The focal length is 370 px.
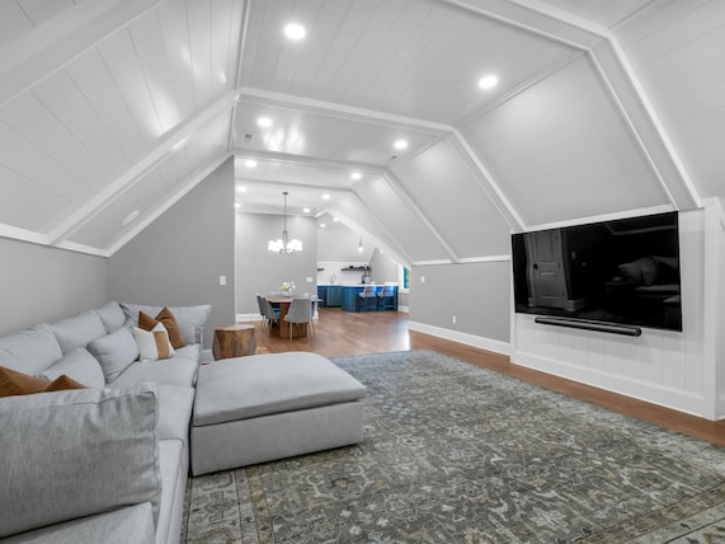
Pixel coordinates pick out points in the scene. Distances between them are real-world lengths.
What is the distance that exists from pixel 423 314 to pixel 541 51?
5370 millimetres

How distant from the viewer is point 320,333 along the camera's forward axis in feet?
24.6

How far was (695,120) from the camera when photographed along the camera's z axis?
9.29ft

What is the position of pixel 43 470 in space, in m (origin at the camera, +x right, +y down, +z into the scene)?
(-0.82, 0.51, 0.91)

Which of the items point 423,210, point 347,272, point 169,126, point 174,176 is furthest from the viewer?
point 347,272

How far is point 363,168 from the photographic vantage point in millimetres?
5844

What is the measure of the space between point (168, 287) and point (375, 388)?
9.97ft

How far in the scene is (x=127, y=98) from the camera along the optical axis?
2.14m

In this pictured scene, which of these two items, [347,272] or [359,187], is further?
[347,272]

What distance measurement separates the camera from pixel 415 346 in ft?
20.1

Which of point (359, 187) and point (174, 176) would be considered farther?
point (359, 187)

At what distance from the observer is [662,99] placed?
286 centimetres

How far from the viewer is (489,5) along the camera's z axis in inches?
91.6

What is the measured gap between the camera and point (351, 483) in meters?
2.10

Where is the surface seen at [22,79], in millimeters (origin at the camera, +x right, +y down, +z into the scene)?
(-1323, -747, 1374)

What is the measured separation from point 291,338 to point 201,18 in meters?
5.52

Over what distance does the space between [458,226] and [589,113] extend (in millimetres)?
2683

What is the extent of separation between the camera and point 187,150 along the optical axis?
3693 mm

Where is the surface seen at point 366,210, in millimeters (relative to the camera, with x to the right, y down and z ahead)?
(64, -1272, 7554)

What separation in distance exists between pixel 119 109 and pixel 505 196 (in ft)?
13.3

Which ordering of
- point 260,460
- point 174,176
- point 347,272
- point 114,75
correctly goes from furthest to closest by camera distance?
1. point 347,272
2. point 174,176
3. point 260,460
4. point 114,75

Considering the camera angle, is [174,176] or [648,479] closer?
[648,479]

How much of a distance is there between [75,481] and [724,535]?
265 cm
